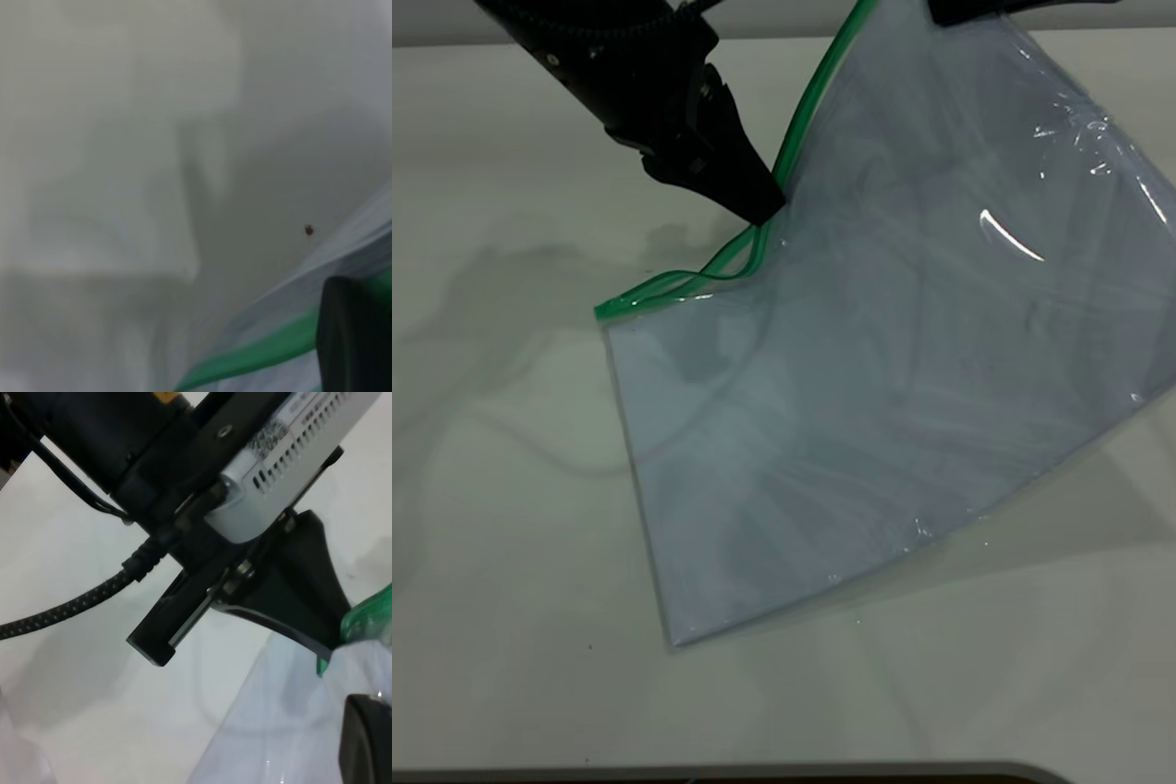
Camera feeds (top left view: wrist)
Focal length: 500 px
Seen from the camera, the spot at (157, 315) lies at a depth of 203 millimeters.
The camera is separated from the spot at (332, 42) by 252 millimeters.
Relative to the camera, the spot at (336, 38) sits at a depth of 253 millimeters.
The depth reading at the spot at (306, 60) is 247 millimeters.
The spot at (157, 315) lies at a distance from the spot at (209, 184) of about 61 millimeters.
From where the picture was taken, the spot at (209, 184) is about 220 millimeters away.
